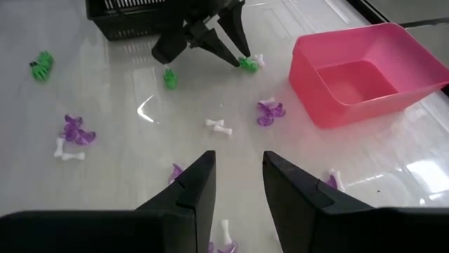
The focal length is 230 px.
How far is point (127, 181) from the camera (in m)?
0.26
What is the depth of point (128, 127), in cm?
30.0
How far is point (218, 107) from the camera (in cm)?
32.6
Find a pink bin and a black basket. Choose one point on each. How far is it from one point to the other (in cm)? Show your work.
Pink bin: pixel (365, 71), depth ≈ 38.4 cm
Black basket: pixel (127, 18), depth ≈ 35.4 cm
Gap across the image ≈ 39.8 cm
Depth gap = 38.4 - 35.4 = 3.0 cm
Straight-line distance = √(gap across the image² + depth gap²) = √(39.8² + 3.0²) = 39.9 cm
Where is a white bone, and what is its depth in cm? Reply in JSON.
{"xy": [225, 130], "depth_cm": 30.6}
